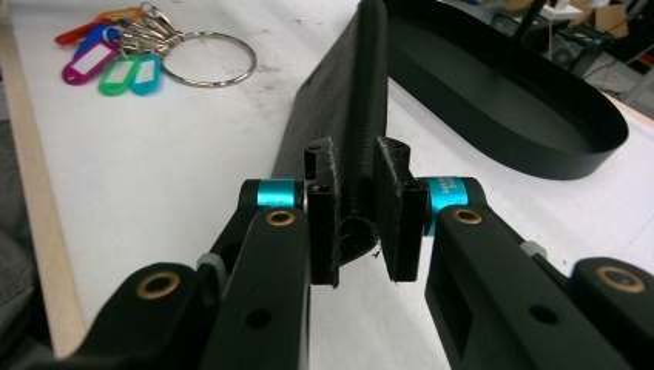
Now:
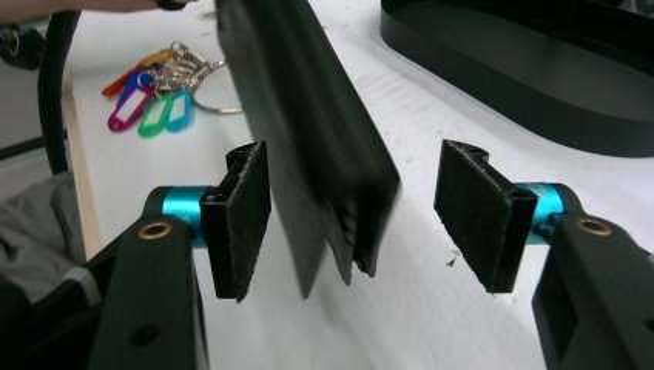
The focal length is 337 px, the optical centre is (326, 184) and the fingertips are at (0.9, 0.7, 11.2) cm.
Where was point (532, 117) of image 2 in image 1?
[474, 134]
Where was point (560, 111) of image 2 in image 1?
[498, 132]
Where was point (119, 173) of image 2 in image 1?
[75, 128]
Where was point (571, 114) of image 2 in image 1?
[506, 136]
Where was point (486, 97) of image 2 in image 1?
[439, 111]
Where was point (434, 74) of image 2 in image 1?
[397, 84]
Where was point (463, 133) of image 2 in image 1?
[419, 139]
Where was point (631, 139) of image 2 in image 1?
[545, 163]
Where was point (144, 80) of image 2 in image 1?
[110, 36]
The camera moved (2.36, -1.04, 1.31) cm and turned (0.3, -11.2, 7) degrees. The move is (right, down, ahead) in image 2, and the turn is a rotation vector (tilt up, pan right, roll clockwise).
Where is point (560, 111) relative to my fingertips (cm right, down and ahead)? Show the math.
In image 1: (498, 132)
Lens distortion: small
With the camera's turn undone = (498, 132) rotated by (-0.3, 11.2, -7) degrees = (582, 99)
Disparity in x = 582 - 560 = 22 px
Pixels from centre = 582 - 326 = 256 px
Depth = (focal length * move right - pixels from centre * move ahead) / disparity = (337 * 2.36 - 256 * 1.31) / 22 = (795.32 - 335.36) / 22 = 459.96 / 22 = 20.9 cm
Right of the camera: about 14.7 cm
Down from the camera: about -4.6 cm
Offset = (right, down, depth) - fingertips = (14.7, -4.6, 20.9) - (0.9, 0.7, 11.2) = (13.8, -5.3, 9.7) cm
Between the fingers? no
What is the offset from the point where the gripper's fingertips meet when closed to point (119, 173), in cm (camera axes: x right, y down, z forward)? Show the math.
In image 1: (75, 128)
Lens distortion: small
With the camera's turn undone = (75, 128) rotated by (-0.3, 11.2, -7) degrees = (161, 160)
Disparity in x = 161 - 119 = 42 px
Pixels from centre = 161 - 326 = -165 px
Depth = (focal length * move right - pixels from centre * move ahead) / disparity = (337 * 2.36 - (-165) * 1.31) / 42 = (795.32 - (-216.15)) / 42 = 1011.47 / 42 = 24.1 cm
Right of the camera: about -15.0 cm
Down from the camera: about -0.8 cm
Offset = (right, down, depth) - fingertips = (-15.0, -0.8, 24.1) - (0.9, 0.7, 11.2) = (-15.9, -1.5, 12.9) cm
Between the fingers? no
